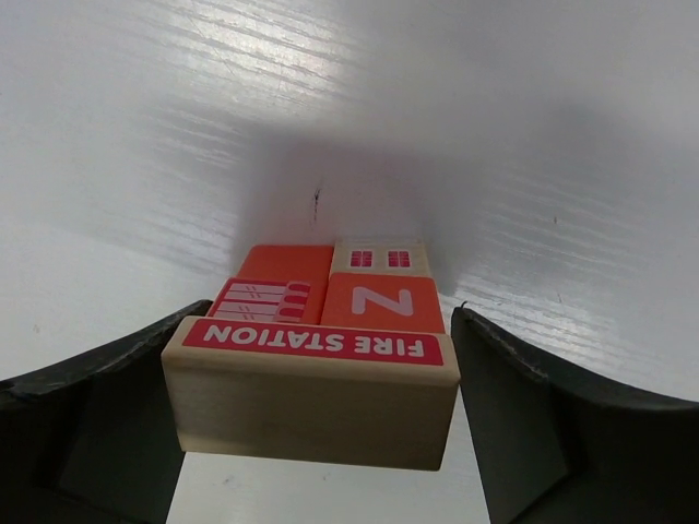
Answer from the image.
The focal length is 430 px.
If the photo is revealed on screen with a downward wipe, which of the pale tan bar near (x=310, y=404) or the striped red block near (x=259, y=300) shows up first? the striped red block
If a depth map placed the plain red-orange block near (x=286, y=264) at the distance where the pale tan bar near (x=310, y=404) really is, would the mapped distance for the plain red-orange block near (x=286, y=264) be too low or too high? too low
If the true camera distance of the pale tan bar near (x=310, y=404) were mistakenly recorded as the distance of the plain red-orange block near (x=286, y=264), would the recorded value for the plain red-orange block near (x=286, y=264) be too high or too low? too low
